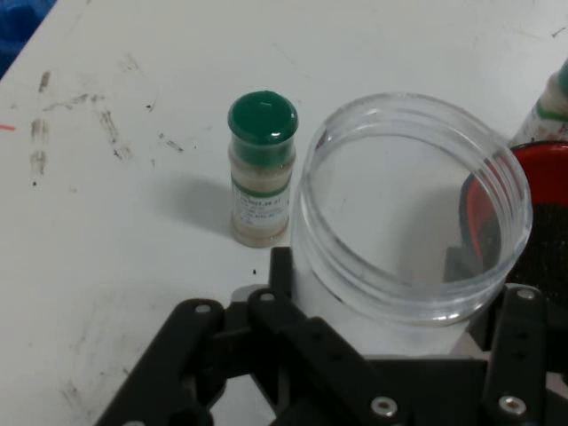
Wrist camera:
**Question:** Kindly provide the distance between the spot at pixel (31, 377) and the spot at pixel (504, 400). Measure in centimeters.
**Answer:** The spot at pixel (504, 400) lies at a distance from the spot at pixel (31, 377) of about 26.6 centimeters.

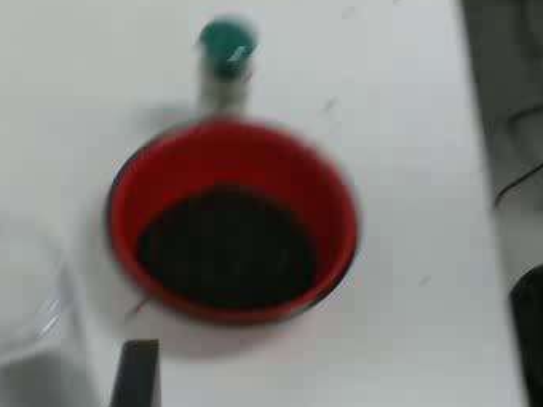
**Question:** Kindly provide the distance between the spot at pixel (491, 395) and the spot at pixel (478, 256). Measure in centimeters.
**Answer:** The spot at pixel (478, 256) lies at a distance from the spot at pixel (491, 395) of about 9.8 centimeters.

